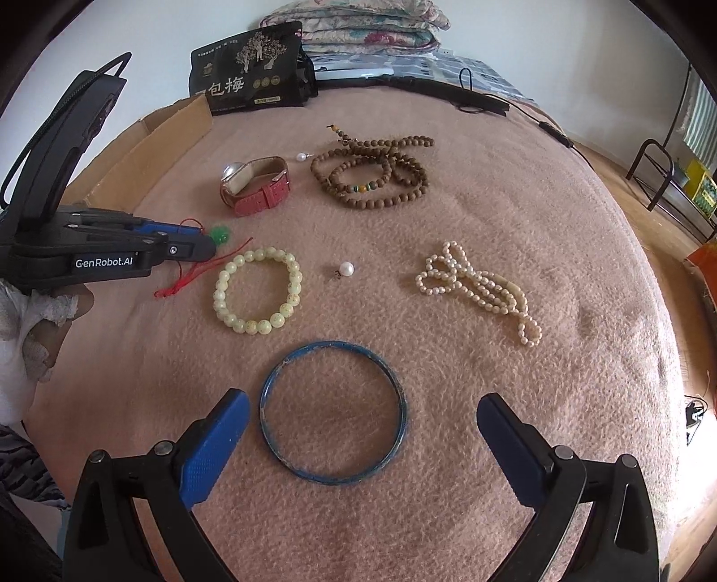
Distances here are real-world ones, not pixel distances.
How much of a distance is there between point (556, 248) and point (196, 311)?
26.0 centimetres

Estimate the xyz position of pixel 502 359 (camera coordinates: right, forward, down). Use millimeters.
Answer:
(76, 131, 26)

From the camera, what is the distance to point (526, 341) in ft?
0.434

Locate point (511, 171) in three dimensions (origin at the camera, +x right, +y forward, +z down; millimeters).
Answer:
(151, 220, -140)

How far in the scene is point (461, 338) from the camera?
0.139 meters

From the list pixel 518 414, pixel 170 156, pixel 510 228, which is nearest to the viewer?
pixel 518 414

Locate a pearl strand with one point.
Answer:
[480, 287]

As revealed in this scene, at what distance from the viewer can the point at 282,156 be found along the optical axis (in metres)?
0.236

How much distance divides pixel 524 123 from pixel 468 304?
0.406 metres

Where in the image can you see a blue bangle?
(332, 345)

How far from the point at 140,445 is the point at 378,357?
0.493 ft

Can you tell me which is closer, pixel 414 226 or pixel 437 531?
pixel 437 531

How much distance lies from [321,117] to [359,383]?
1.095 feet

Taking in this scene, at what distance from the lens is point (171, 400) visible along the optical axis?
4.84 inches

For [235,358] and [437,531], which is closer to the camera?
[437,531]

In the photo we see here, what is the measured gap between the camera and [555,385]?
4.77 inches

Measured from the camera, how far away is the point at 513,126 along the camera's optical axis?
300 mm

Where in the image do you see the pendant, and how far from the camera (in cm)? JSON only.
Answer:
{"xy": [221, 234], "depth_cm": 17.8}

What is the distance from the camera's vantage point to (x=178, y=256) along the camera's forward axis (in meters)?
0.147

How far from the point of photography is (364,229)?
178 millimetres
